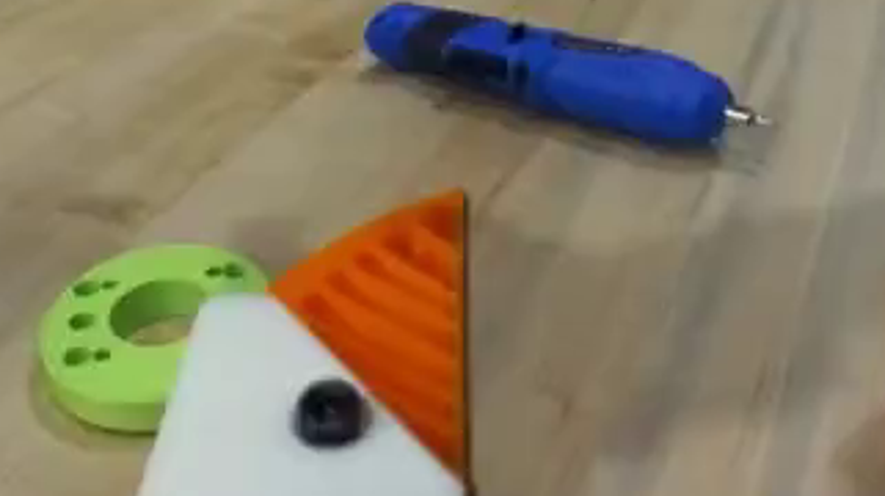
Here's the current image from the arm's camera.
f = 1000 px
Based on the photo, the length of the blue screwdriver near (638, 92) is estimated at 0.220 meters.
The estimated depth of the blue screwdriver near (638, 92) from the camera is 0.504 meters.
The physical width of the blue screwdriver near (638, 92) comes out to 0.042 meters.
